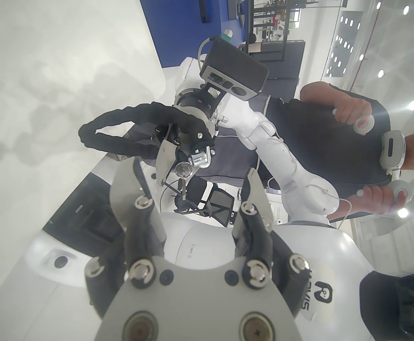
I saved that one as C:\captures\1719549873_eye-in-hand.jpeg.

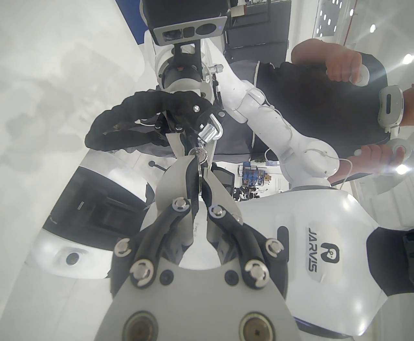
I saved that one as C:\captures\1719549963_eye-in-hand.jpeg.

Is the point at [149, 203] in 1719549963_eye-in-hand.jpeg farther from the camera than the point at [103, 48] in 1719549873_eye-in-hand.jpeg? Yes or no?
yes
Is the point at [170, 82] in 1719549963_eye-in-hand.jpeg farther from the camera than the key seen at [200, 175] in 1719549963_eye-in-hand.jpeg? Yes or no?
yes
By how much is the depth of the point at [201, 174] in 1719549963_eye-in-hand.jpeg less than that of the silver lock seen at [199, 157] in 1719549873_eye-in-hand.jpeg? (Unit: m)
0.076
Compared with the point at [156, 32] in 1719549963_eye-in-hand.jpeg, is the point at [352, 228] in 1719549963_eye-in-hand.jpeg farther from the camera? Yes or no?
yes
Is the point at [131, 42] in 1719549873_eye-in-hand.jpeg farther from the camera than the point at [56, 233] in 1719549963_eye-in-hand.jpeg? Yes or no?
no
